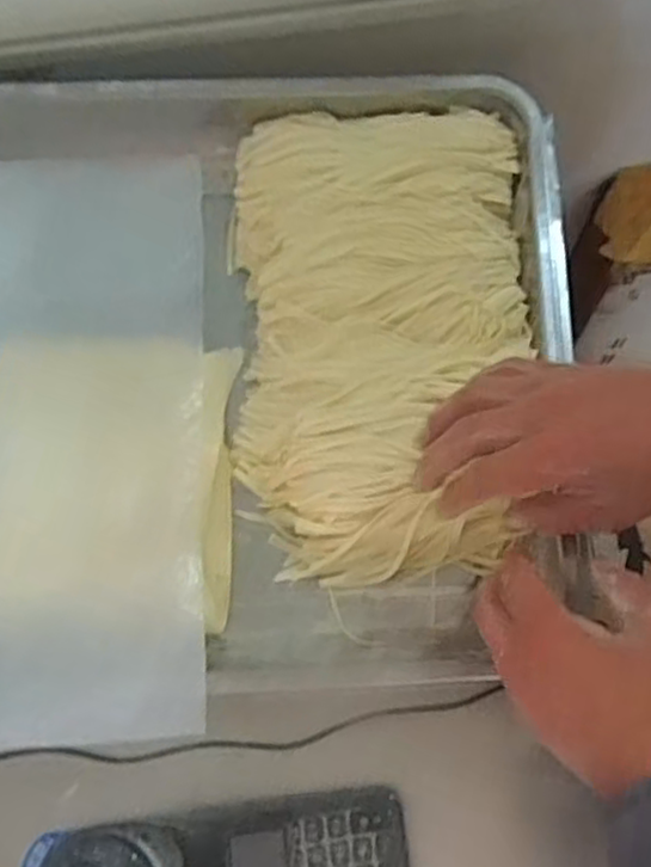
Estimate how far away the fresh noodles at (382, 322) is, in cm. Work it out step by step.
Edges: (382, 113), (382, 584)
Real span ~ 30.6 cm
Apparent span = 584 - 113 = 471 px
Focal length ~ 830 px
Distance = focal length * real span / apparent span = 830 * 30.6 / 471 = 53.9 cm
